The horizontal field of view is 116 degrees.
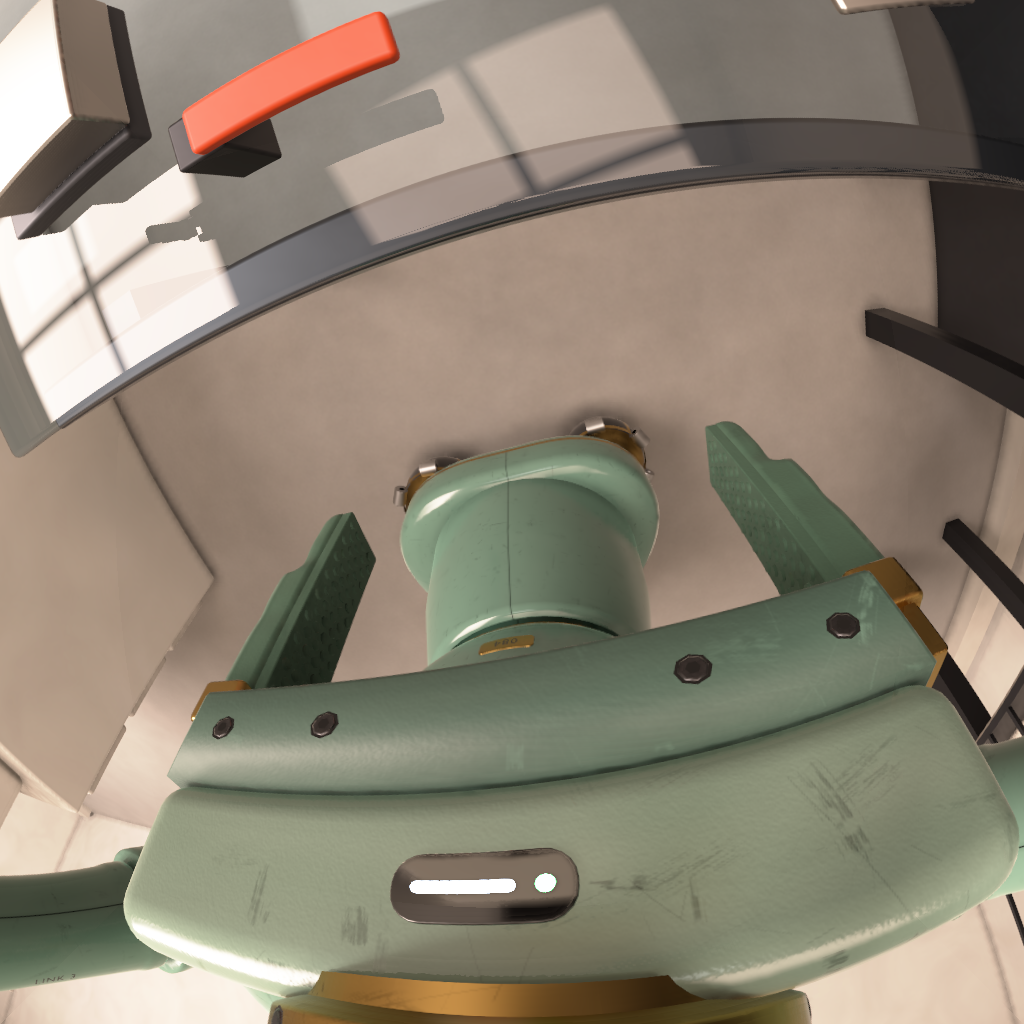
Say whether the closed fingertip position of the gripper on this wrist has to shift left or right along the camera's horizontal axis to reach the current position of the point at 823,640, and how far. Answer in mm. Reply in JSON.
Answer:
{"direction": "right", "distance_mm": 33}

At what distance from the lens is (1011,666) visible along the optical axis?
1.187 metres

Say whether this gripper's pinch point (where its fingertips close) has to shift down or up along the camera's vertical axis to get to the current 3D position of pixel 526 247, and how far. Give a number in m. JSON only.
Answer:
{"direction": "up", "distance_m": 0.481}

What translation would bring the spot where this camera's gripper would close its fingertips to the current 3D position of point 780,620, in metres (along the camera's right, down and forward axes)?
(0.029, 0.019, -0.095)

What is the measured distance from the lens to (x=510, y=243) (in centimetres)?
83.5

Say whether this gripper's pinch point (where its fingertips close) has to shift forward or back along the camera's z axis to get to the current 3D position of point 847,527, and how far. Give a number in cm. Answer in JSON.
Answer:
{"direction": "back", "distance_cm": 6.8}

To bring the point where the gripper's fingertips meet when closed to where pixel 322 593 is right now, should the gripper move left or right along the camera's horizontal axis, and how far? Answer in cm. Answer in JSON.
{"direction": "left", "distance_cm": 5.5}

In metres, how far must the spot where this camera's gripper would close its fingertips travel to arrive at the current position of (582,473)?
0.653

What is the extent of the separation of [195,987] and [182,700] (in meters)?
2.186

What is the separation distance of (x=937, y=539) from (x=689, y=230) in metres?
1.215

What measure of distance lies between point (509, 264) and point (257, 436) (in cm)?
66.7

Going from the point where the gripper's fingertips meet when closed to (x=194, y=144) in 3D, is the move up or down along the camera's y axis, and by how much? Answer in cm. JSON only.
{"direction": "up", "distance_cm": 13.2}

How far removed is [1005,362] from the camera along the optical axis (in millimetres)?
511

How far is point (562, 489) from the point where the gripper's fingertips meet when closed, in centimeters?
62.7

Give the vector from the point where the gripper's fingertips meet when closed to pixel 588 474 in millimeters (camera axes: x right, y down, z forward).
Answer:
(116, -55, 642)

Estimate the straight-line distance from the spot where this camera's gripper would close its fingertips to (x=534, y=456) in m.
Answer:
0.664

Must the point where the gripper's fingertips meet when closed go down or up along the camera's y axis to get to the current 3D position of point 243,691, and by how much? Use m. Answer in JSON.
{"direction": "down", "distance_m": 0.035}

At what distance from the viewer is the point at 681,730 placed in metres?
0.050

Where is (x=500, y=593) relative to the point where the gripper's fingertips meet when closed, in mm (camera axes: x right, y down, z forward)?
(-19, 104, 456)

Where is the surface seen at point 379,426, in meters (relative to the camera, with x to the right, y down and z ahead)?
(-0.280, -0.180, 1.029)
